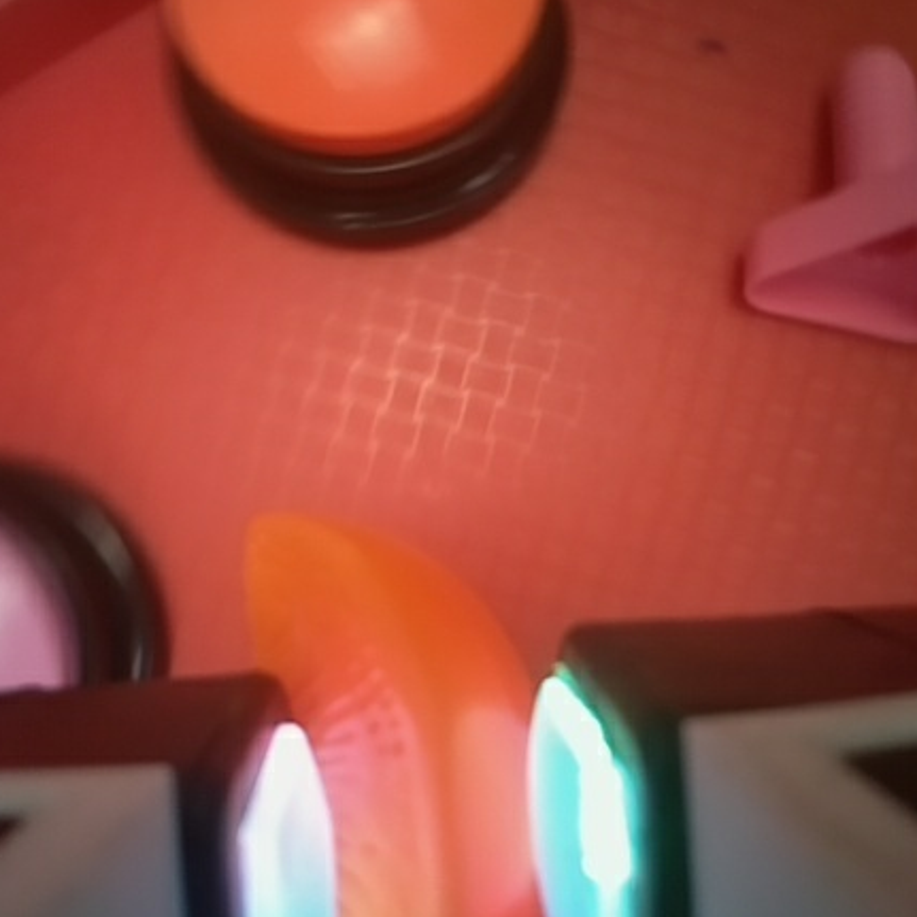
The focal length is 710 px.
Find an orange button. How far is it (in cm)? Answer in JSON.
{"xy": [341, 52], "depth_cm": 12.4}
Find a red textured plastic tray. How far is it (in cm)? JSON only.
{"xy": [543, 392], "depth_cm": 15.9}
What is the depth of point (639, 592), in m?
0.159
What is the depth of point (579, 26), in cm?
15.9
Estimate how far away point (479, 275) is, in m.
0.159
